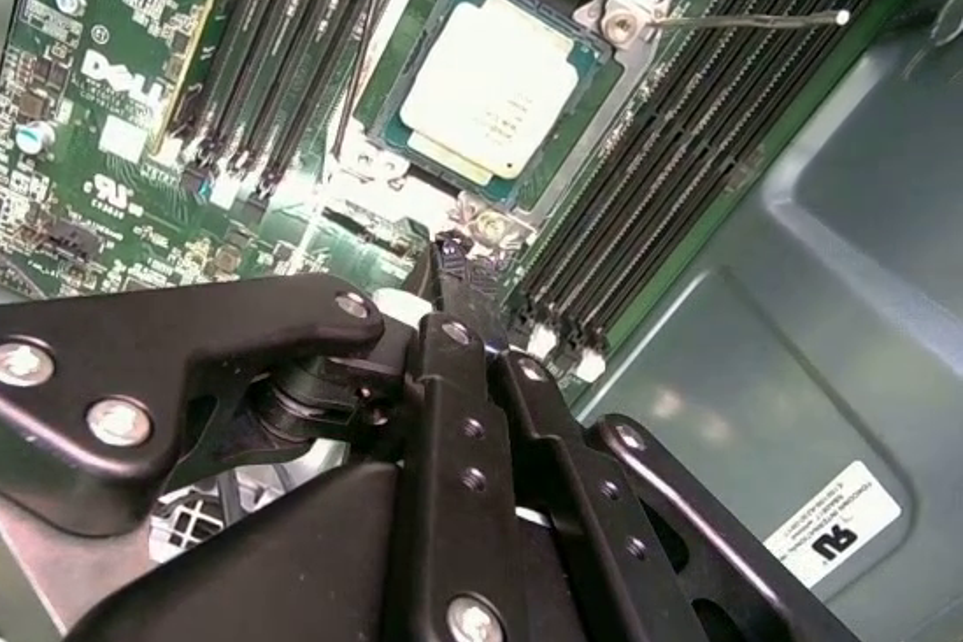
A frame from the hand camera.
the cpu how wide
~0.043 m
